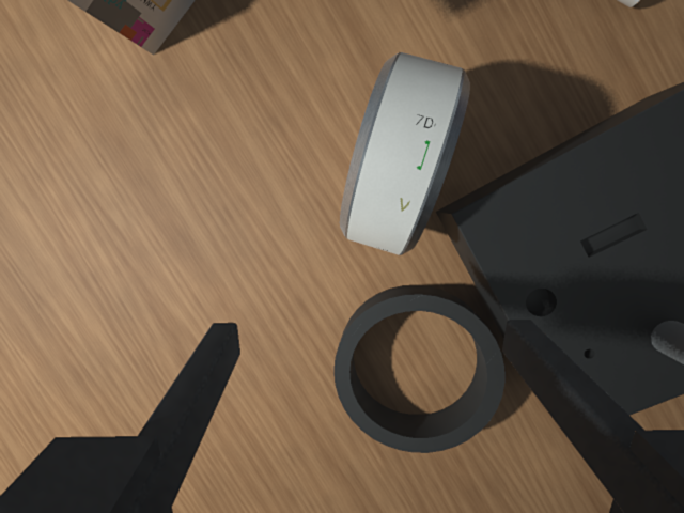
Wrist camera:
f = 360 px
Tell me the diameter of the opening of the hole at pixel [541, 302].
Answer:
0.013 meters.
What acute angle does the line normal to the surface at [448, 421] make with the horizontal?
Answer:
0°.
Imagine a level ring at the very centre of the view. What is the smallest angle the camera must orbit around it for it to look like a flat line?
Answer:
79°.
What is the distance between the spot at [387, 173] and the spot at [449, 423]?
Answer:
0.159 meters.
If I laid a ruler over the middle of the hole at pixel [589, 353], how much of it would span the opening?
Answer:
0.005 meters.
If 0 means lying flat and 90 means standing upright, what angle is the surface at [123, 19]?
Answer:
90°.
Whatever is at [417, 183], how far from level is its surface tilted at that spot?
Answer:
15°.
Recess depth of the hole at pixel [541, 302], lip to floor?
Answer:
0.008 meters.
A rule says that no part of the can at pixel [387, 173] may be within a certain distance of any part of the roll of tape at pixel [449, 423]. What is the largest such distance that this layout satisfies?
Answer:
0.027 meters.
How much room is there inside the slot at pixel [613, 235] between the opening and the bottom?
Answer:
0.004 meters.
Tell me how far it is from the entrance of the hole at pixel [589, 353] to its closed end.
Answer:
0.004 meters.
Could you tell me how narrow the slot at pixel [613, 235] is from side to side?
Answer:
0.008 meters.
